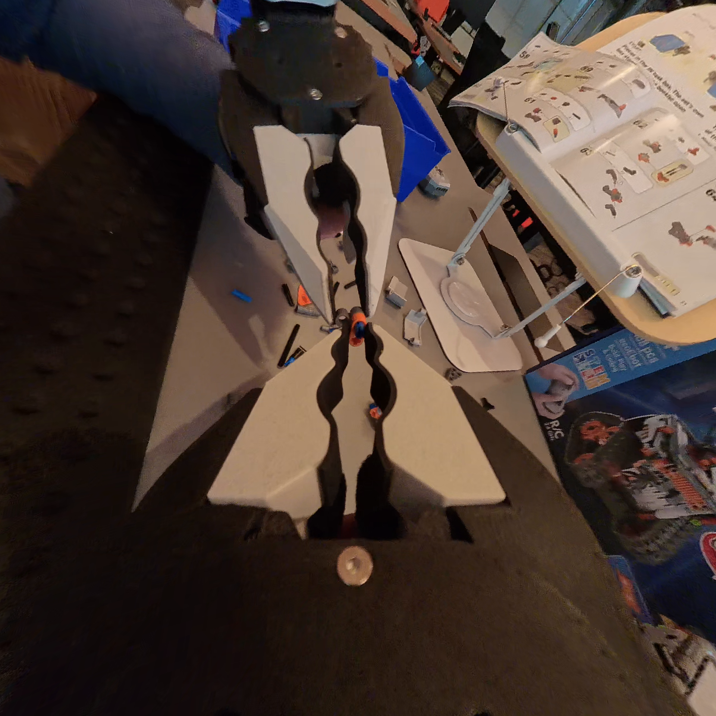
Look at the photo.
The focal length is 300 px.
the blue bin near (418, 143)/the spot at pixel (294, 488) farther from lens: blue bin near (418, 143)
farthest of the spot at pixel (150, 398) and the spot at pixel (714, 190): spot at pixel (714, 190)
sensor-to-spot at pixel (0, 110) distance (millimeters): 509
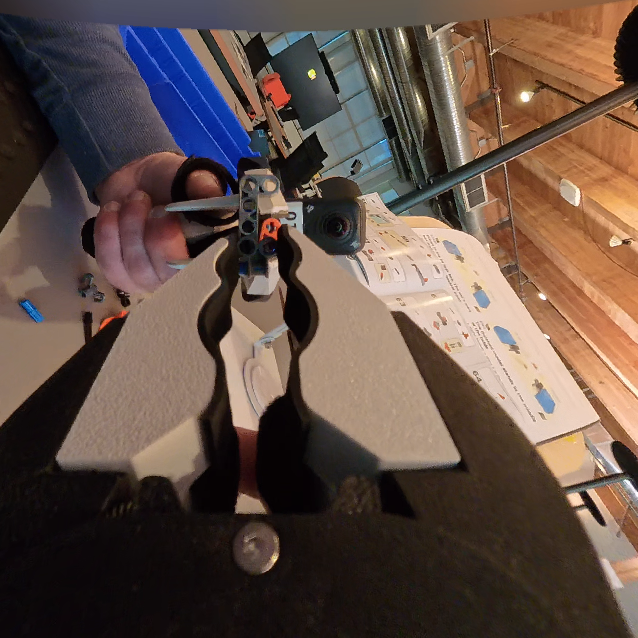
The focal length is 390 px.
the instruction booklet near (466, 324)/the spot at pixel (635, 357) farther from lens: spot at pixel (635, 357)
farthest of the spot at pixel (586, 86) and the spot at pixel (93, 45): spot at pixel (586, 86)
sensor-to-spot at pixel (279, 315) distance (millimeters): 742
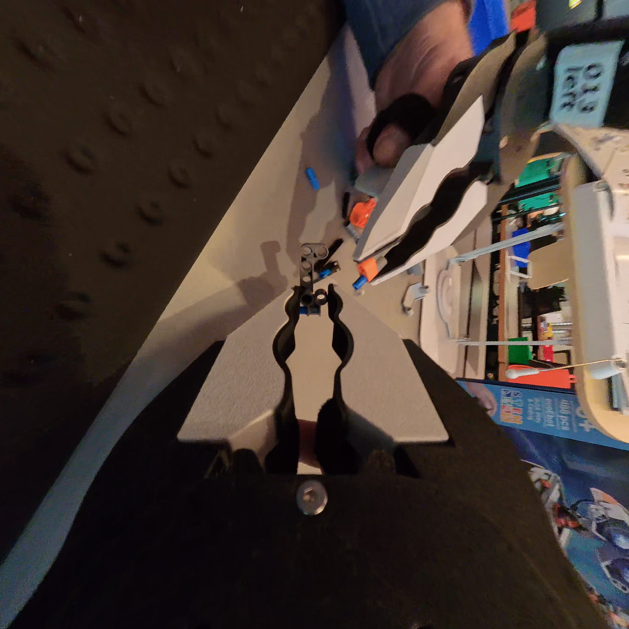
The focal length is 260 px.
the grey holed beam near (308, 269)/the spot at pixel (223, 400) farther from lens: grey holed beam near (308, 269)
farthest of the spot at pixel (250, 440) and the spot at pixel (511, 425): spot at pixel (511, 425)
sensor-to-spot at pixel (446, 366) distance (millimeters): 414
